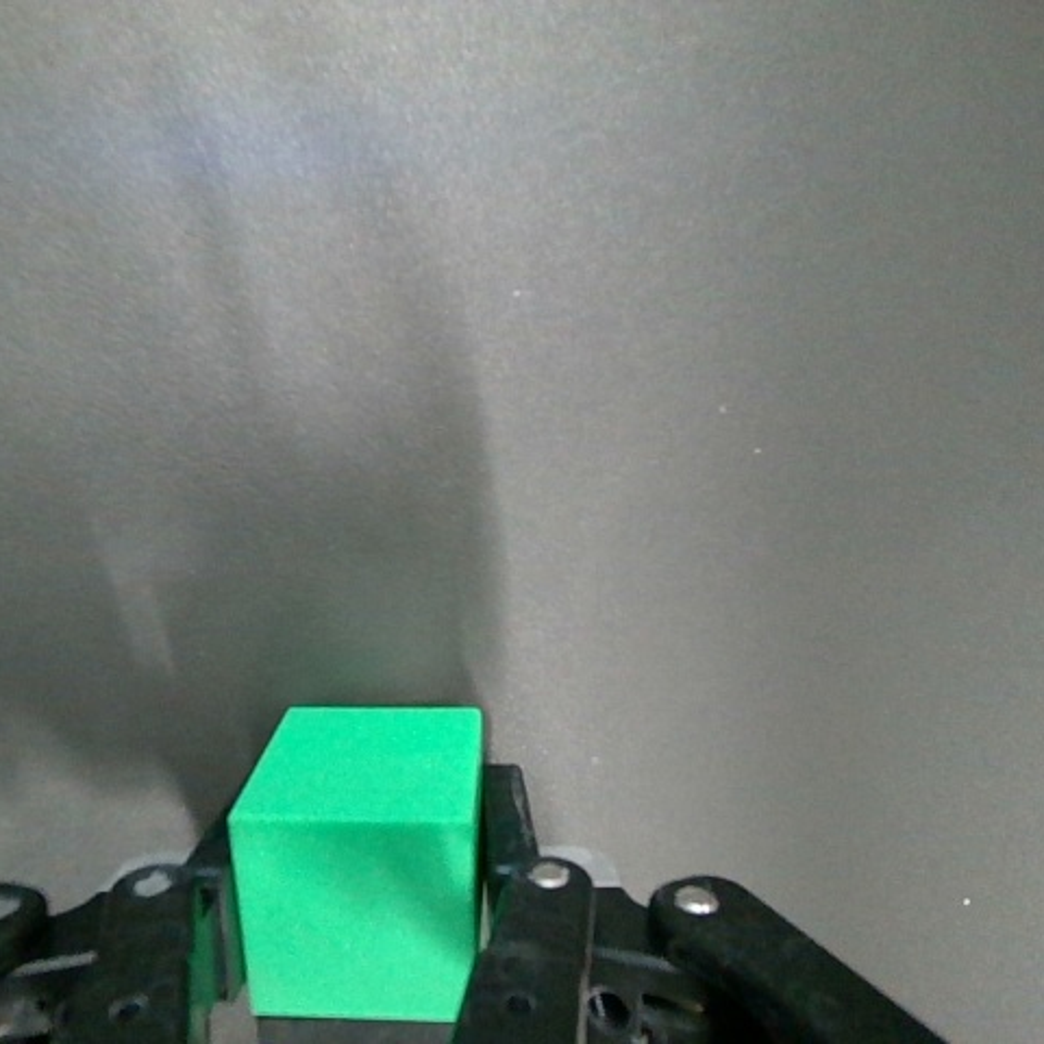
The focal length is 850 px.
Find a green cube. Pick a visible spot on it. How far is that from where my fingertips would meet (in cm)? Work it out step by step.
Where the fingertips would meet: at (384, 850), depth: about 16.4 cm
Green cube: at (355, 862), depth: about 12.3 cm
Forward = object depth - fingertip depth = 12.3 - 16.4 = -4.1 cm
Right of the fingertips: about -0.2 cm
Down from the fingertips: about -1.4 cm
Distance = sqrt(forward^2 + right^2 + down^2) = sqrt((-4.1)^2 + (-0.2)^2 + (-1.4)^2) = 4.3 cm
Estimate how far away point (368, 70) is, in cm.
13.1
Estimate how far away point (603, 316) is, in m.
0.15
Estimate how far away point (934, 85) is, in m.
0.15
